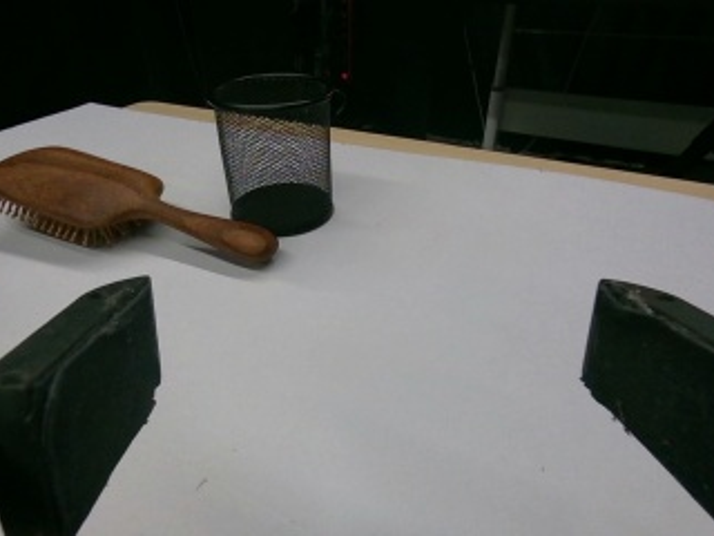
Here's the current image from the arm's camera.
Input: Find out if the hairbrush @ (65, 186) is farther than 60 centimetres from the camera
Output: No
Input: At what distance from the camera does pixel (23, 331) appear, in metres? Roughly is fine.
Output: 0.27 metres
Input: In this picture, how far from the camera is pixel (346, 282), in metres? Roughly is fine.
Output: 0.31 metres
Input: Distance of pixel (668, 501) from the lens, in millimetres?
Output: 195 millimetres
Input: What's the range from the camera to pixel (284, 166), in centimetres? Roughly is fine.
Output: 33 centimetres
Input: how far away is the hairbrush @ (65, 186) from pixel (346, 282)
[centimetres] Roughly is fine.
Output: 21 centimetres
